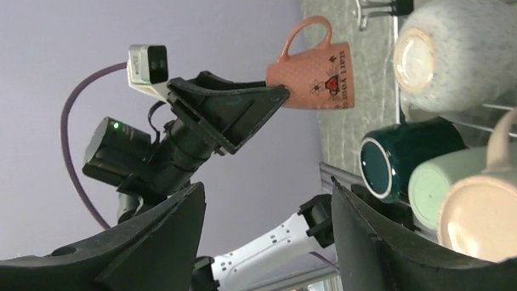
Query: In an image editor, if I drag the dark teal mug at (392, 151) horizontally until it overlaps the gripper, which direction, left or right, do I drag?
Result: left
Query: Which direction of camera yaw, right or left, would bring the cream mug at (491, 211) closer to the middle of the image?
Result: right
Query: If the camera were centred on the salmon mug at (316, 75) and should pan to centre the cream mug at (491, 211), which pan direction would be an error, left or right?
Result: left
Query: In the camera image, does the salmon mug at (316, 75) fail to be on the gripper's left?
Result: yes
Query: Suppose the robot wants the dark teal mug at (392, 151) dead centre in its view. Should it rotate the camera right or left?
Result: right
